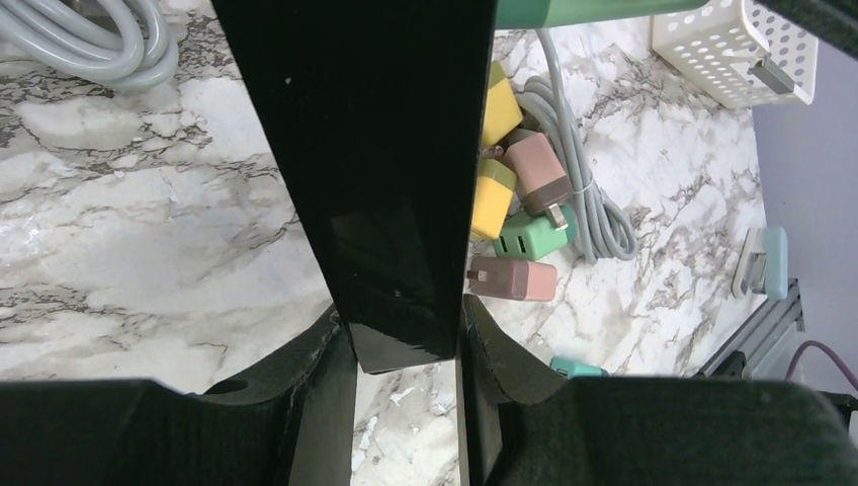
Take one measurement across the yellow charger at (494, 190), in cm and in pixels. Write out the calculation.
Physical size ≈ 4.8 cm
Opposite edges: (489, 239), (498, 162)
Size in pixels = √((498 − 489)² + (239 − 162)²) = 78 px
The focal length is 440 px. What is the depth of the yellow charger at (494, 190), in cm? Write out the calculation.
Depth = focal length × physical size / size in pixels = 440 × 4.8 / 78 = 27.1 cm
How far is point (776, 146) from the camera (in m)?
0.619
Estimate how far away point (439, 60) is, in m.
0.051
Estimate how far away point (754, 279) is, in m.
0.551
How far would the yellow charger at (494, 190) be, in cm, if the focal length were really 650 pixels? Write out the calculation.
Depth = focal length × physical size / size in pixels = 650 × 4.8 / 78 = 40.0 cm
